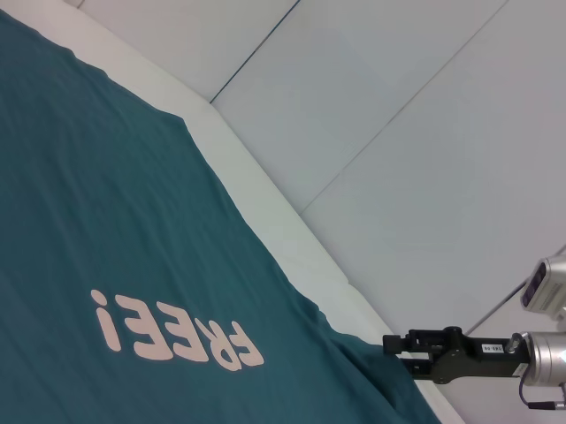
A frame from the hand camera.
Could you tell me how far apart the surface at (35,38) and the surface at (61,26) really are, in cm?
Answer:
16.3 cm.
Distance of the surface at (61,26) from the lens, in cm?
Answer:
79.1 cm.
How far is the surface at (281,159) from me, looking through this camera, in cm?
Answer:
113.5 cm.
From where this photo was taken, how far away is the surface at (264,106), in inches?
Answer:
46.5 in.
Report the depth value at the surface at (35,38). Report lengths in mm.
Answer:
644 mm.
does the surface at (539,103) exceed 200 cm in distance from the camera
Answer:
No.
